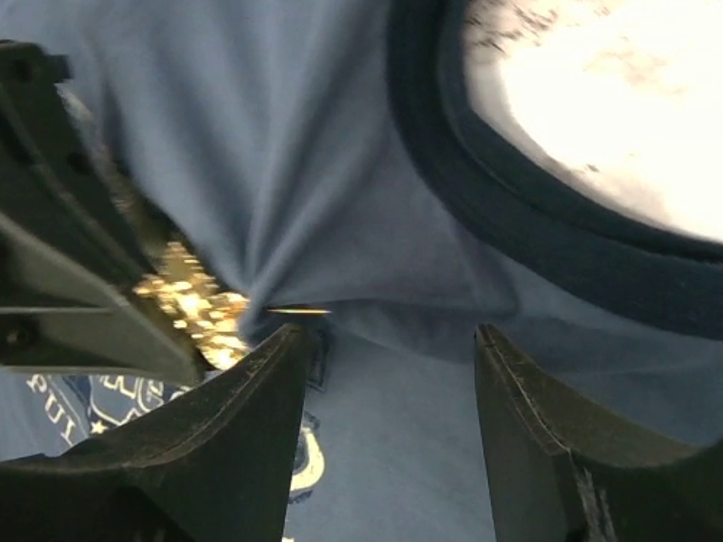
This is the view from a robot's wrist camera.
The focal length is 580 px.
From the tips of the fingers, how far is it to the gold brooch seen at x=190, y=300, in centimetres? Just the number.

7

